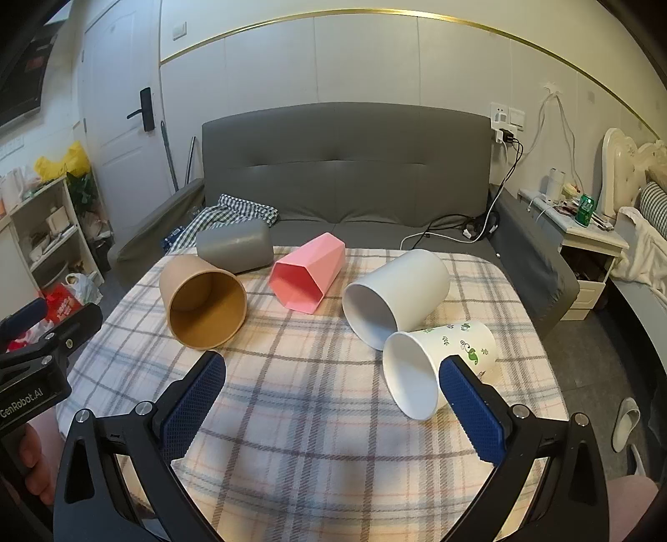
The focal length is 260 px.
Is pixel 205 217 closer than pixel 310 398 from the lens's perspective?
No

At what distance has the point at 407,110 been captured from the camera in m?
0.71

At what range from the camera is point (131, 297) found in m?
0.32

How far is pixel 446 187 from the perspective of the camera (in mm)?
815

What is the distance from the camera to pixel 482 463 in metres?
0.14

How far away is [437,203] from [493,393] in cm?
89.9

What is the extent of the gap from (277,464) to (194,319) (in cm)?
19.6

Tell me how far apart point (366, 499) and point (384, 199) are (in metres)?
0.88

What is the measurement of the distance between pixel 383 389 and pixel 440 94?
1.01 m

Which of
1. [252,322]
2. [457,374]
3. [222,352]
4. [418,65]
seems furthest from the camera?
[418,65]

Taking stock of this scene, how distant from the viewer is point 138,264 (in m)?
0.69

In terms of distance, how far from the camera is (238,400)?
0.20 m

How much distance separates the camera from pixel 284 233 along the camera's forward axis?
884 millimetres

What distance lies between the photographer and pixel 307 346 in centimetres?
25.0

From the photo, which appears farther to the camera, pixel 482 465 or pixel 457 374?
pixel 482 465

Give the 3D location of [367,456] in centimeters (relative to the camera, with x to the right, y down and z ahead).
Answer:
(2.5, 13.2, 15.9)

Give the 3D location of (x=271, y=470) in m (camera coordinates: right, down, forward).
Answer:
(-0.046, 0.142, 0.150)

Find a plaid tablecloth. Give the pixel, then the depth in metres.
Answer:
(313, 417), 0.188 metres
